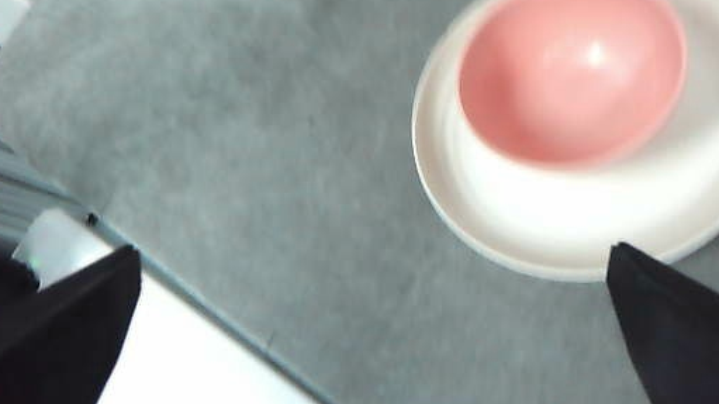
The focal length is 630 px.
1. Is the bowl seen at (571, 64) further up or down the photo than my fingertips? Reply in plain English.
The bowl seen at (571, 64) is further up in the photo.
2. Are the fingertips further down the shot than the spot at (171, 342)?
No.
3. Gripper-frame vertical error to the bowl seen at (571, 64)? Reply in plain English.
You'd move 45 mm down.
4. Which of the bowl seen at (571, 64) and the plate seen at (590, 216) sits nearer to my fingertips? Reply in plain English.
Pretty sure it's the plate.
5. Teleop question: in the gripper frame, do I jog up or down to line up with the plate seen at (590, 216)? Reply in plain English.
You'd move down.
